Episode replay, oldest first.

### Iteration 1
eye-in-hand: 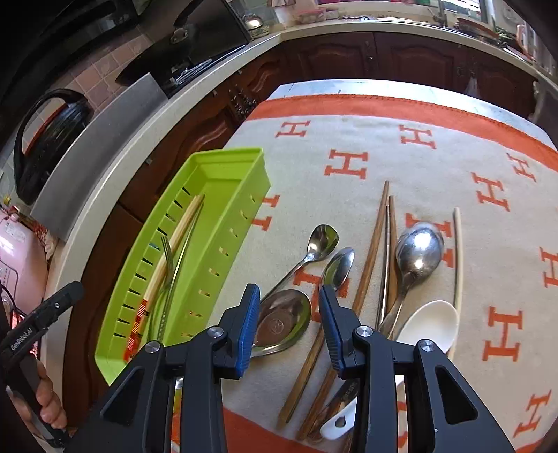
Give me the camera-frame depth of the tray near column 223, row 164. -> approx. 24.3 centimetres
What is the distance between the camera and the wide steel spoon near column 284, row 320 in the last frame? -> approx. 15.9 centimetres
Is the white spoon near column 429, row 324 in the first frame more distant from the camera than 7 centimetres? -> yes

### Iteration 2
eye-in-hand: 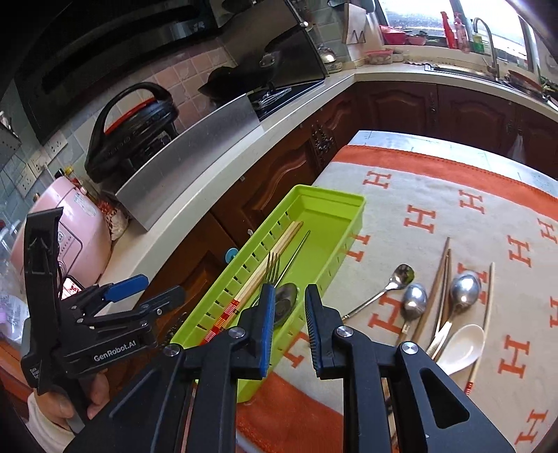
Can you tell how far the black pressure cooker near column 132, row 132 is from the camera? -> approx. 32.8 centimetres
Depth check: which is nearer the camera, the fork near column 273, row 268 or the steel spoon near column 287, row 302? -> the steel spoon

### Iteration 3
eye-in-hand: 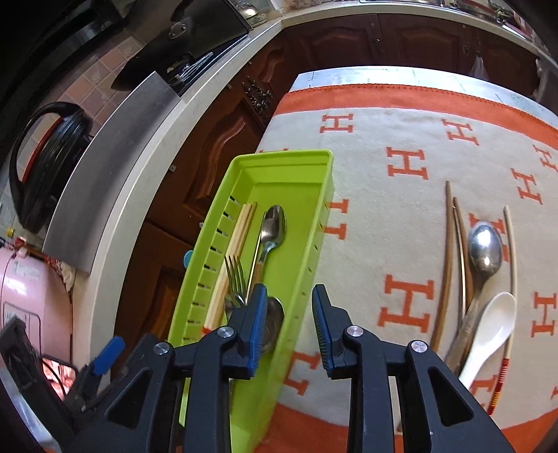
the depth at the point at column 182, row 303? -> approx. 18.6 centimetres
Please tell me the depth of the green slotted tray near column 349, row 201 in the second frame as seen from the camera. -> approx. 28.5 centimetres
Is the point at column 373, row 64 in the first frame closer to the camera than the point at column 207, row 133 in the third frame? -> no

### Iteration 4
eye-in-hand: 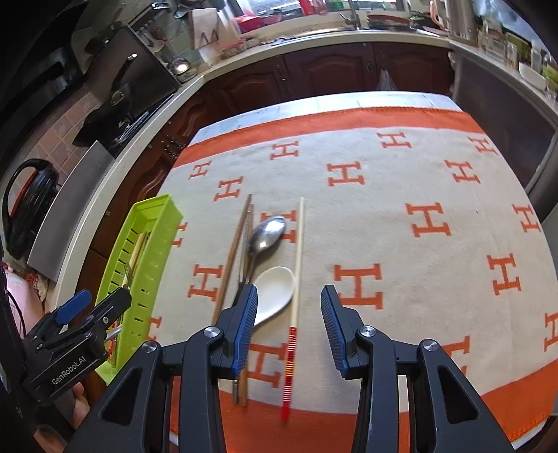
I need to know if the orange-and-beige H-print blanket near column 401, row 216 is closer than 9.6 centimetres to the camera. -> no
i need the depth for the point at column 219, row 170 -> approx. 35.3 centimetres
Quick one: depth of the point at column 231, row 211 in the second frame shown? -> approx. 41.6 centimetres
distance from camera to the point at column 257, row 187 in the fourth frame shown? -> approx. 29.9 centimetres

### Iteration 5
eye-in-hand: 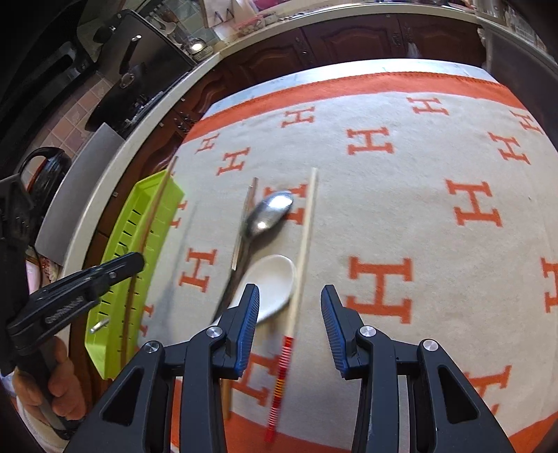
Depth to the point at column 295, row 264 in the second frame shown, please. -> approx. 29.0 centimetres
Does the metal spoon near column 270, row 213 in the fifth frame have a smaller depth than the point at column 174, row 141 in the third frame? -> yes

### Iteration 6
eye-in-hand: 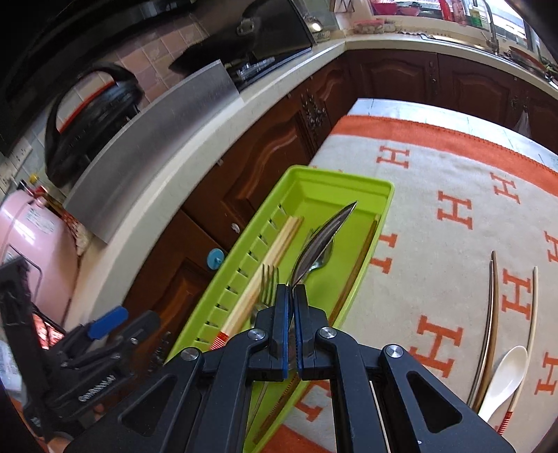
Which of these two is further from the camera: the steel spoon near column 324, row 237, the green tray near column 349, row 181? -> the green tray
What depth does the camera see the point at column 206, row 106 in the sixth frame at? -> approx. 29.1 centimetres
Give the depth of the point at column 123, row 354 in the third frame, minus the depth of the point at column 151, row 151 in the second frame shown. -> -19.2 centimetres
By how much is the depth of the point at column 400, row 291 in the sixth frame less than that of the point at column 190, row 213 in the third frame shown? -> 17.8 centimetres
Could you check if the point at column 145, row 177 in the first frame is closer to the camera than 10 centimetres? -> no
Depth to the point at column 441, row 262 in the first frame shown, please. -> approx. 14.3 centimetres
